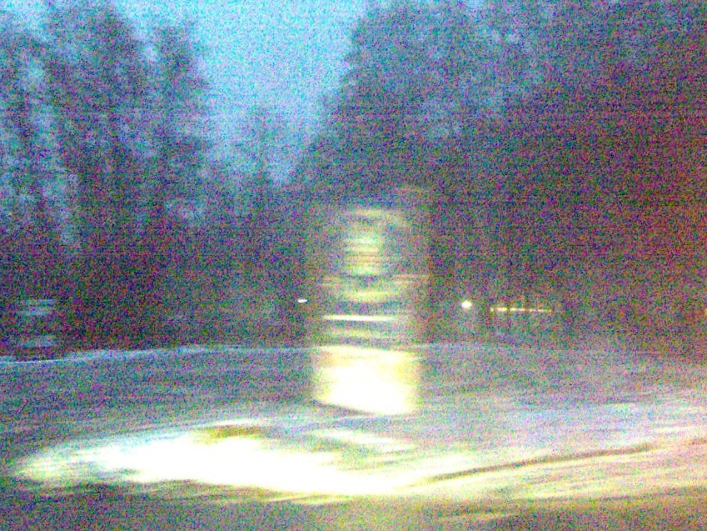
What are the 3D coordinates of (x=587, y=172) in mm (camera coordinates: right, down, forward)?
(11185, -4274, 39904)

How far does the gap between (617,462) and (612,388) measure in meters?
7.64

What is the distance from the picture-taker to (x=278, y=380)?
1610 centimetres

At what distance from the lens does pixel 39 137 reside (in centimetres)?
4110

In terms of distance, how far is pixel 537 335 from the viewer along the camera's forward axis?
4393 cm

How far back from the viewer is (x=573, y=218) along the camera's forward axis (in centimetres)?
3995

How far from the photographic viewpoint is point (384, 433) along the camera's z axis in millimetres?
8440

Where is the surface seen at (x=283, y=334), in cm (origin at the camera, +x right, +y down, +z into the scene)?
(-312, 299, 3643)

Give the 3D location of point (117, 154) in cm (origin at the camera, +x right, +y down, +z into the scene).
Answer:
(-1125, -505, 3885)

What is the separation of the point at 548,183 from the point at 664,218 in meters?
7.84

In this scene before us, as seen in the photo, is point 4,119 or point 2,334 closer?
point 2,334

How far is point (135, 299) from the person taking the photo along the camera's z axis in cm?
4707

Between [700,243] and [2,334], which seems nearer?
[2,334]

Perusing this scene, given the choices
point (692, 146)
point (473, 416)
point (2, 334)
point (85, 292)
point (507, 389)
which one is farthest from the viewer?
point (85, 292)

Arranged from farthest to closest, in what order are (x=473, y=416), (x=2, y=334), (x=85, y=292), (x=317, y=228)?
(x=85, y=292), (x=2, y=334), (x=473, y=416), (x=317, y=228)

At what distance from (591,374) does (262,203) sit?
37034mm

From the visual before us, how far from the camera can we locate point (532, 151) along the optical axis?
139 feet

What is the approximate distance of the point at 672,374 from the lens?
58.5 feet

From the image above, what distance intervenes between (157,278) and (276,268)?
24.6 ft

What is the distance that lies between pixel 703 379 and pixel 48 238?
124ft

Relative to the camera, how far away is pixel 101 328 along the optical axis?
42.0 meters

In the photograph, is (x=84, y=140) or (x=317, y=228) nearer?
(x=317, y=228)

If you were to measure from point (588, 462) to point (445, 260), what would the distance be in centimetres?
4845
